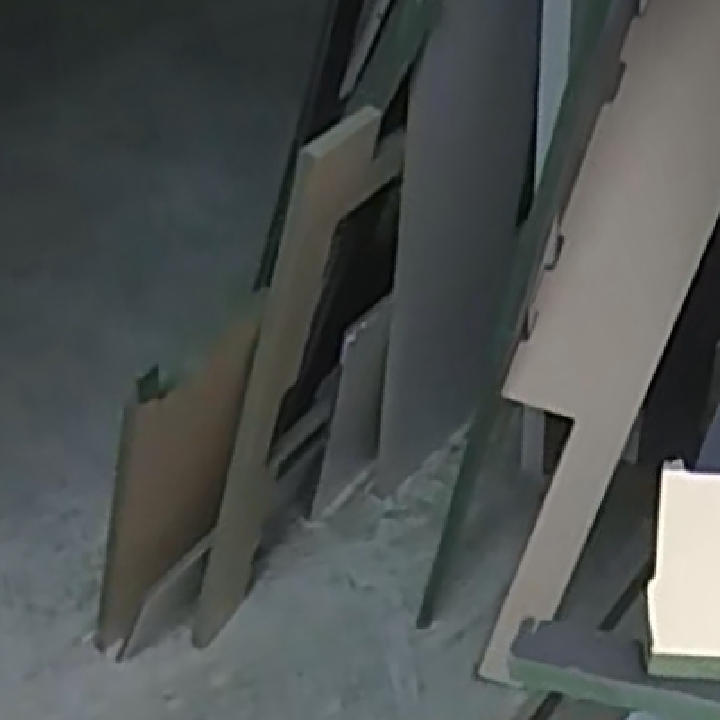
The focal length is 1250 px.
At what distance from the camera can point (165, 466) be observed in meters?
1.33

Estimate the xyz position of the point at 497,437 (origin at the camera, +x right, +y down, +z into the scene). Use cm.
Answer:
(17.4, 10.0, 157.4)

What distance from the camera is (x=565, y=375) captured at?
4.325ft

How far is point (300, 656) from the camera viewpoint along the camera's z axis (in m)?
1.59

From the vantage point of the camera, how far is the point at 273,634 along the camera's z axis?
1.64 metres

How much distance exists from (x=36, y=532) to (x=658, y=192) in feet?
3.66

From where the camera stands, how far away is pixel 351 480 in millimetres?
1840

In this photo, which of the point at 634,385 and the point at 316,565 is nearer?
the point at 634,385

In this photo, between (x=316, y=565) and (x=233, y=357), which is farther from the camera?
(x=316, y=565)

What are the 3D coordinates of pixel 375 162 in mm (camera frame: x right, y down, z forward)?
(18, -209, 1350)

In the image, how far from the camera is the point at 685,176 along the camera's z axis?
120.5 cm

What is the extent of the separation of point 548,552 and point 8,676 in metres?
0.75

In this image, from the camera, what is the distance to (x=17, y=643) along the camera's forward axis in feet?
5.64

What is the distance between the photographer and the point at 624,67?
1165 millimetres

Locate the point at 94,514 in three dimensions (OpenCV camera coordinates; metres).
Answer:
(-0.393, 0.234, 1.922)

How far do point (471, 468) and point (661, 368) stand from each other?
374 mm

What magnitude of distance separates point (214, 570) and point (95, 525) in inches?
12.69

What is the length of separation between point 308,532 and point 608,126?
80.6cm

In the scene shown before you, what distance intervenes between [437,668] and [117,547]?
41.3 cm

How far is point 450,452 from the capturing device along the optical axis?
1845 mm
